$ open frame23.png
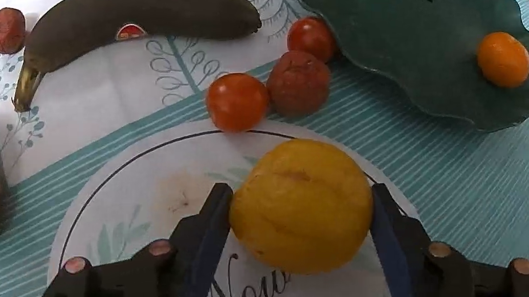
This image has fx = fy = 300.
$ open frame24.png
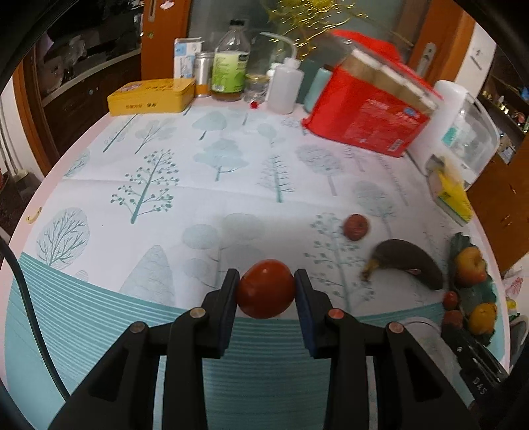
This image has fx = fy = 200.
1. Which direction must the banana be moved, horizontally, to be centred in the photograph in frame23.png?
Right
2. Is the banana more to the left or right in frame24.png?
Right
